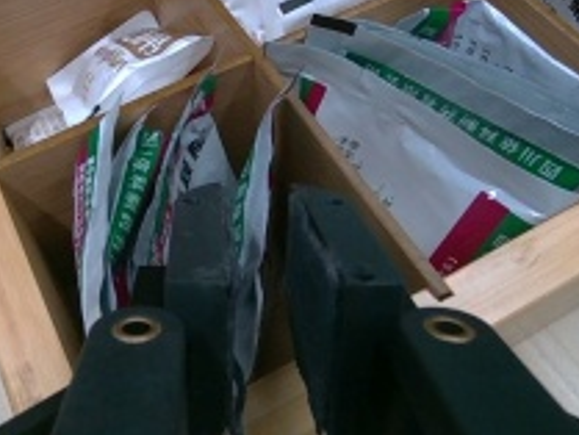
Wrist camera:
- Is the gap between the camera and the point at x=103, y=392 smaller than 11 centimetres?
- yes
- Tell me by how much the point at x=325, y=167 is farther from the camera than the point at x=364, y=239.
- about 4.3 centimetres
- Tell me if the point at x=267, y=34 is beyond 30 centimetres from the camera.
- no
- Checking: how far is the point at x=347, y=106 from my camera right now?
- about 15.0 centimetres
- I'd like to know the distance between the point at x=267, y=34 and the point at x=67, y=145.
- about 6.0 centimetres
- Taking depth into account, what's the distance between the point at x=347, y=106 and the point at x=148, y=123?
- about 4.9 centimetres
